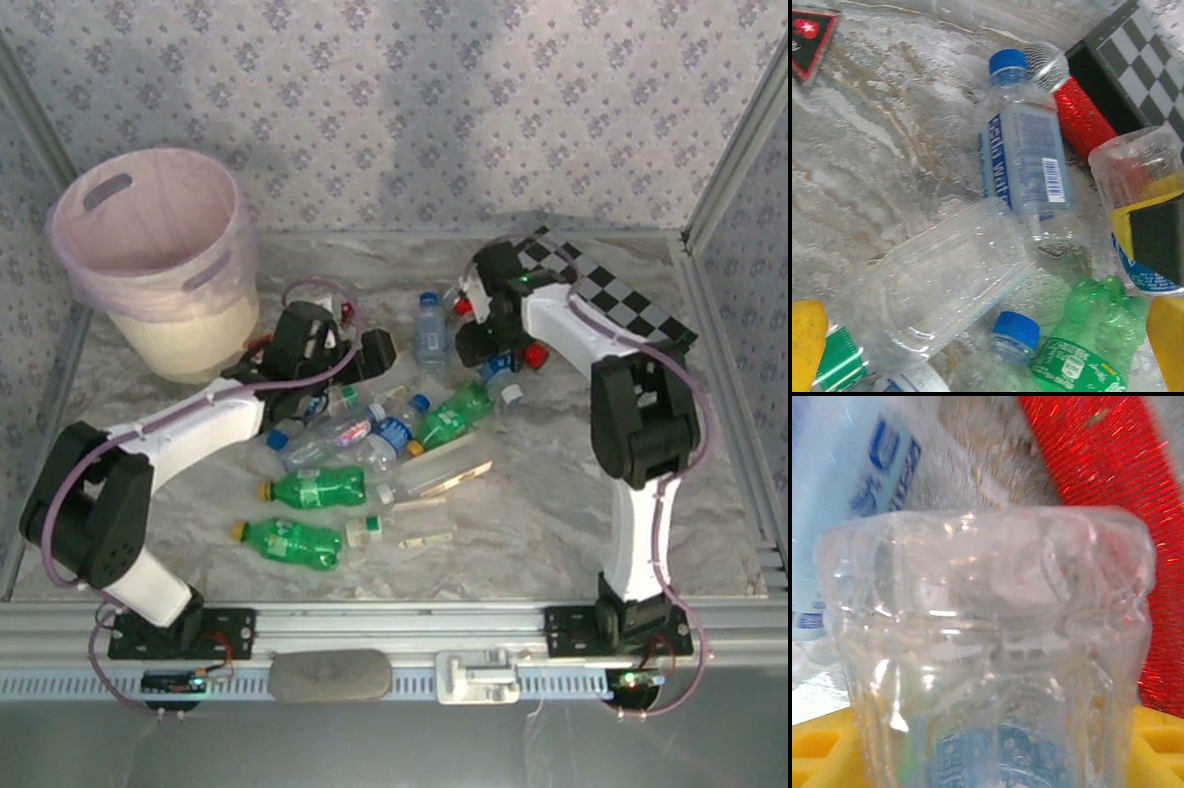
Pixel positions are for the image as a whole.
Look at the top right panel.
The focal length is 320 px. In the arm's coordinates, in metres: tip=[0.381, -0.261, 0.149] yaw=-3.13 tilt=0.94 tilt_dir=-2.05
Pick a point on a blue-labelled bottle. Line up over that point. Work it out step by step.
Blue-labelled bottle: pixel (1030, 159)
Spot straight below the gripper: (900, 314)
Error right in the picture ≈ 0.081 m
Error up in the picture ≈ 0.101 m
Picture right, in the arm's axes = (cos(yaw), sin(yaw)) = (cos(-3.13), sin(-3.13)) = (-1.000, -0.012)
Picture up, in the arm's axes = (-sin(yaw), cos(yaw)) = (0.012, -1.000)
Move = error right * picture right + error up * picture up = 0.081 * (-1.000, -0.012) + 0.101 * (0.012, -1.000) = (-0.080, -0.102) m
Target = tip + move = (0.381, -0.261) + (-0.080, -0.102) = (0.301, -0.363) m
Length of the move = sqrt((-0.080)^2 + (-0.102)^2) = 0.130 m
Lined up already (within 0.02 m)? 0.130 >= 0.02, so no
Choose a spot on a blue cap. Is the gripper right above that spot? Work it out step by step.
Blue cap: pixel (1016, 329)
Spot straight below the gripper: (900, 314)
Error right in the picture ≈ 0.084 m
Error up in the picture ≈ -0.009 m
Picture right, in the arm's axes = (cos(yaw), sin(yaw)) = (cos(-3.13), sin(-3.13)) = (-1.000, -0.012)
Picture up, in the arm's axes = (-sin(yaw), cos(yaw)) = (0.012, -1.000)
Move = error right * picture right + error up * picture up = 0.084 * (-1.000, -0.012) + (-0.009) * (0.012, -1.000) = (-0.084, 0.008) m
Target = tip + move = (0.381, -0.261) + (-0.084, 0.008) = (0.297, -0.253) m
Length of the move = sqrt((-0.084)^2 + 0.008^2) = 0.084 m
Lined up (within 0.02 m)? 0.084 >= 0.02, so no
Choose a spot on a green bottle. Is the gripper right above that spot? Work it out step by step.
Green bottle: pixel (1083, 343)
Spot straight below the gripper: (900, 314)
Error right in the picture ≈ 0.132 m
Error up in the picture ≈ -0.019 m
Picture right, in the arm's axes = (cos(yaw), sin(yaw)) = (cos(-3.13), sin(-3.13)) = (-1.000, -0.012)
Picture up, in the arm's axes = (-sin(yaw), cos(yaw)) = (0.012, -1.000)
Move = error right * picture right + error up * picture up = 0.132 * (-1.000, -0.012) + (-0.019) * (0.012, -1.000) = (-0.132, 0.017) m
Target = tip + move = (0.381, -0.261) + (-0.132, 0.017) = (0.249, -0.244) m
Length of the move = sqrt((-0.132)^2 + 0.017^2) = 0.133 m
Lined up (within 0.02 m)? 0.133 >= 0.02, so no
